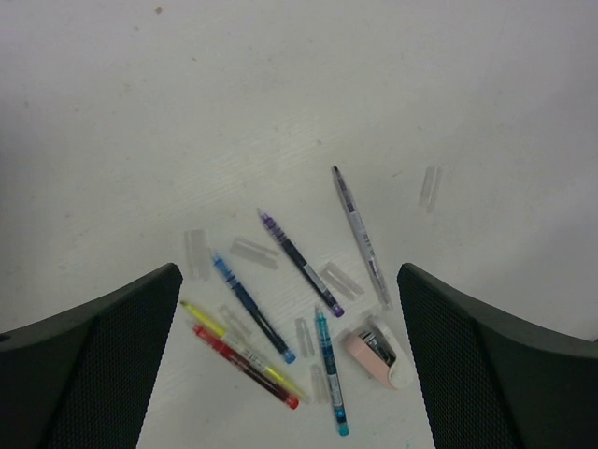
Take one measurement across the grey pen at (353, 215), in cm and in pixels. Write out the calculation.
Physical size ≈ 14.4 cm
Endpoints: (334, 166), (389, 307)
Size in the image = √((389 - 334)² + (307 - 166)²) = 151 px
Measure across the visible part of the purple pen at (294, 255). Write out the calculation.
Physical size ≈ 12.1 cm
Endpoints: (258, 208), (341, 315)
Size in the image = √((341 - 258)² + (315 - 208)²) = 135 px
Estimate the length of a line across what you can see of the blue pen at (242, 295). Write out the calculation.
Physical size ≈ 11.7 cm
Endpoints: (212, 255), (292, 361)
Size in the image = √((292 - 212)² + (361 - 255)²) = 133 px
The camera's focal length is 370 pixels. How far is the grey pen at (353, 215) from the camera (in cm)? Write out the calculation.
Depth = focal length × physical size / size in the image = 370 × 14.4 / 151 = 35.3 cm
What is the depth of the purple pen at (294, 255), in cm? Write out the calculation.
Depth = focal length × physical size / size in the image = 370 × 12.1 / 135 = 33.2 cm
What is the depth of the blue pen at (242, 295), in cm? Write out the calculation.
Depth = focal length × physical size / size in the image = 370 × 11.7 / 133 = 32.5 cm
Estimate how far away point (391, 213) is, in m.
0.351
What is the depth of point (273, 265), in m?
0.324
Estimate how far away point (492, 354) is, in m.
0.078
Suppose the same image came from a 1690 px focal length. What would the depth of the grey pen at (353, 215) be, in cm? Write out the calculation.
Depth = focal length × physical size / size in the image = 1690 × 14.4 / 151 = 161.2 cm
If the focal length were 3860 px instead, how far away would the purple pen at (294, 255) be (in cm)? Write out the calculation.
Depth = focal length × physical size / size in the image = 3860 × 12.1 / 135 = 346.0 cm
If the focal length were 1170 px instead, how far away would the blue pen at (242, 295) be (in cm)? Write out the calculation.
Depth = focal length × physical size / size in the image = 1170 × 11.7 / 133 = 102.9 cm
